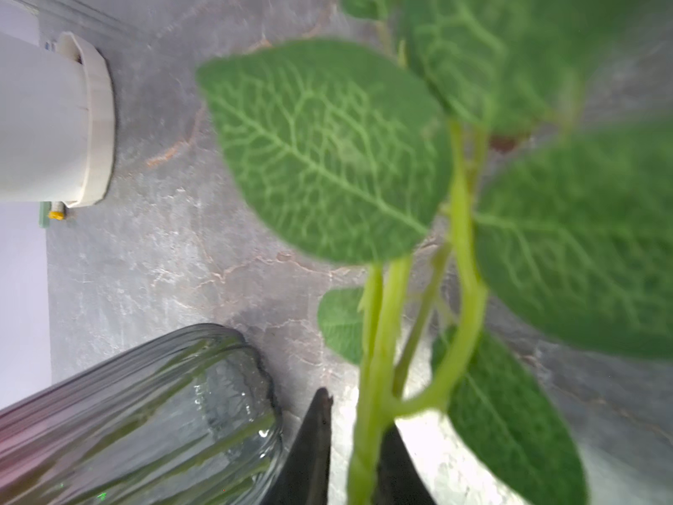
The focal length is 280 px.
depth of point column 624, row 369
roughly 7.5 cm
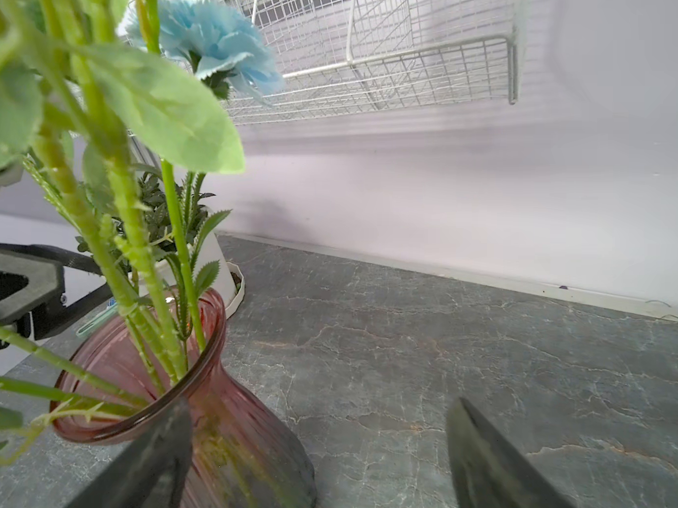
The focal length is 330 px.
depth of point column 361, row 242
roughly 57.9 cm
